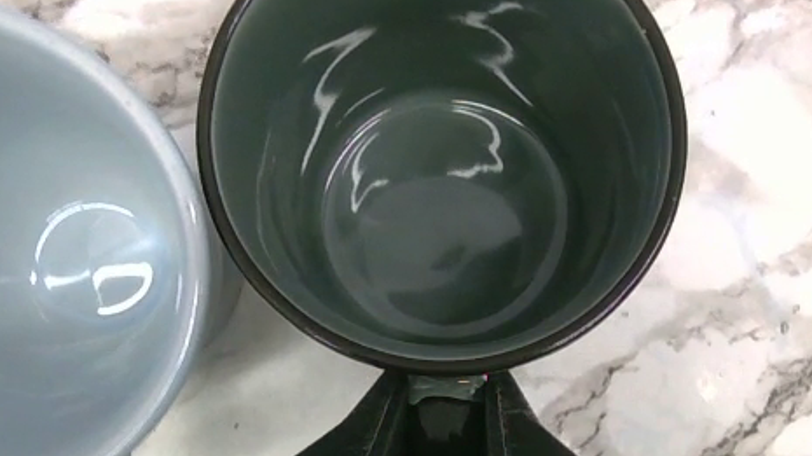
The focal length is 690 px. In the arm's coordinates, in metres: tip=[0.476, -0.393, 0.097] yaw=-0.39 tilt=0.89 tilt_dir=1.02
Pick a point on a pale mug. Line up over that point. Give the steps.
Pale mug: pixel (37, 257)
Where the gripper would land: (450, 386)
Error right in the picture ≈ -0.104 m
Error up in the picture ≈ 0.031 m
Picture right, in the arm's axes = (cos(yaw), sin(yaw)) = (cos(-0.39), sin(-0.39)) = (0.925, -0.380)
Picture up, in the arm's axes = (-sin(yaw), cos(yaw)) = (0.380, 0.925)
Move = error right × picture right + error up × picture up = -0.104 × (0.925, -0.380) + 0.031 × (0.380, 0.925) = (-0.084, 0.068) m
New position = tip + move = (0.476, -0.393) + (-0.084, 0.068) = (0.392, -0.325) m
Distance to move = √((-0.084)² + 0.068²) = 0.108 m
Lined up to begin with (within 0.02 m)? 0.108 ≥ 0.02, so no
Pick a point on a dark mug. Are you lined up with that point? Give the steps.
Dark mug: pixel (440, 135)
Where the gripper would land: (450, 386)
Error right in the picture ≈ 0.001 m
Error up in the picture ≈ 0.060 m
Picture right, in the arm's axes = (cos(yaw), sin(yaw)) = (cos(-0.39), sin(-0.39)) = (0.925, -0.380)
Picture up, in the arm's axes = (-sin(yaw), cos(yaw)) = (0.380, 0.925)
Move = error right × picture right + error up × picture up = 0.001 × (0.925, -0.380) + 0.060 × (0.380, 0.925) = (0.024, 0.055) m
New position = tip + move = (0.476, -0.393) + (0.024, 0.055) = (0.500, -0.338) m
Distance to move = √(0.024² + 0.055²) = 0.060 m
Lined up (within 0.02 m)? 0.060 ≥ 0.02, so no
